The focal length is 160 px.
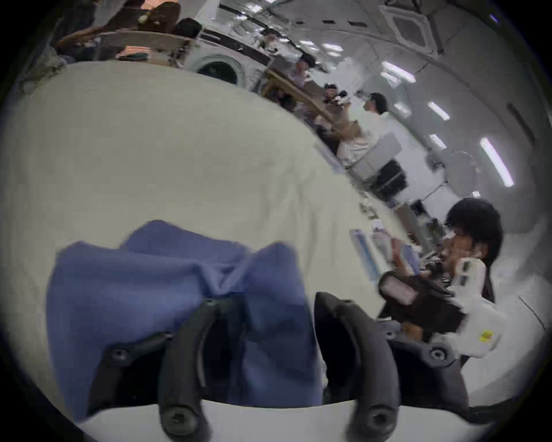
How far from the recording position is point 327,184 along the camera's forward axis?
0.441m

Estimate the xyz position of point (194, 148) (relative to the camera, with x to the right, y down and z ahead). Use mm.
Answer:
(-117, -104, 200)

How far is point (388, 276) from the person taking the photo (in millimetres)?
156

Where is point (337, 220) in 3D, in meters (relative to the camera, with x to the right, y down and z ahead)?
(0.139, -0.002, 0.352)

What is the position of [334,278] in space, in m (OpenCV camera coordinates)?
(0.092, 0.090, 0.240)

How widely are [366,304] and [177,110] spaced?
51.3 centimetres

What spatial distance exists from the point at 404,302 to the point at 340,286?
0.114 m

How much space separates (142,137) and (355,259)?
1.410 ft

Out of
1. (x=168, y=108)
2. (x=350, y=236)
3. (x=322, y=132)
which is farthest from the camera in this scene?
(x=322, y=132)

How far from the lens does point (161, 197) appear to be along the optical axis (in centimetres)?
13.8

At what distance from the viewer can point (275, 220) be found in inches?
8.91

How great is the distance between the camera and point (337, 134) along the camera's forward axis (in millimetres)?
1265

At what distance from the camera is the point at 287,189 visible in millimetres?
287

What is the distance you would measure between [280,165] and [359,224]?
29.2cm

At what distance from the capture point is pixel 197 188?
0.569ft

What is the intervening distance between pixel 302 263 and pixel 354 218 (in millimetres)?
303

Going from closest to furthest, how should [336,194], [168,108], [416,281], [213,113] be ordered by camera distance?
[416,281] < [168,108] < [213,113] < [336,194]

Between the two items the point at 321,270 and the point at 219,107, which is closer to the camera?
the point at 321,270

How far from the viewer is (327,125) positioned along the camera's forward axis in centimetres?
139.3

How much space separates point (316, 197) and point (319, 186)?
0.064m

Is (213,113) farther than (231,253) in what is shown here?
Yes

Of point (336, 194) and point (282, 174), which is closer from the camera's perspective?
point (282, 174)

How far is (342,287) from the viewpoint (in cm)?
24.0
